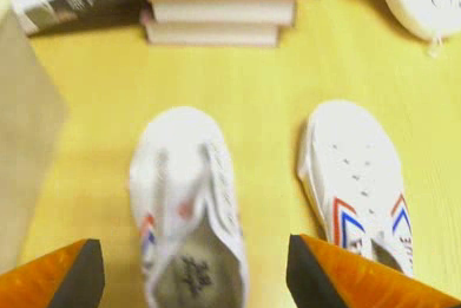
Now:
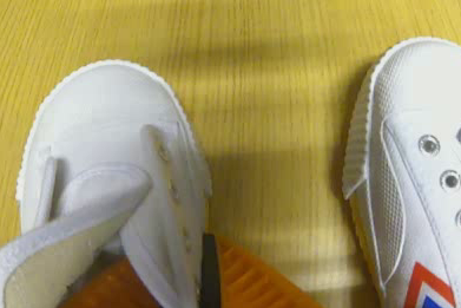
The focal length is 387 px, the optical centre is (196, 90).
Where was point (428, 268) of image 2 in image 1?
[341, 199]
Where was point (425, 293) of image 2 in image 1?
[341, 210]
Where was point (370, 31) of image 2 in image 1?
[313, 99]
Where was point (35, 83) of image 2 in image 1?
[121, 120]
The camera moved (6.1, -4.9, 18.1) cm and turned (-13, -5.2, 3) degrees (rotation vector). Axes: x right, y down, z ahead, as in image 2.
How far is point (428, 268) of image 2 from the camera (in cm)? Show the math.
Same point in image 1: (341, 199)
Lens distortion: too large to triangulate
Estimated depth ≈ 10.3 cm
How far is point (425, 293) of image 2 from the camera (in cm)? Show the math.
Same point in image 1: (341, 210)
Lens distortion: too large to triangulate
Estimated depth ≈ 9.8 cm
